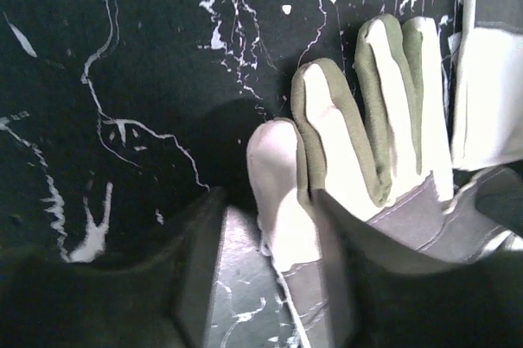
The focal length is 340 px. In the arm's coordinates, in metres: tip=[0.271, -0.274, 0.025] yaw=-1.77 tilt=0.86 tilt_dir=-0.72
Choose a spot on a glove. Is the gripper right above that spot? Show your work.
Glove: pixel (383, 163)
Going straight down, the gripper lands at: (266, 194)
Gap right in the picture ≈ 0.067 m
Gap up in the picture ≈ 0.010 m
Picture right, in the arm's axes = (cos(yaw), sin(yaw)) = (cos(-1.77), sin(-1.77)) = (-0.198, -0.980)
Picture up, in the arm's axes = (-sin(yaw), cos(yaw)) = (0.980, -0.198)
Move = gap right * picture right + gap up * picture up = 0.067 * (-0.198, -0.980) + 0.010 * (0.980, -0.198) = (-0.003, -0.068) m
Goal = tip + move = (0.271, -0.274) + (-0.003, -0.068) = (0.268, -0.342) m
Distance to move = sqrt((-0.003)^2 + (-0.068)^2) = 0.068 m
Lined up (within 0.02 m)? 0.068 >= 0.02, so no
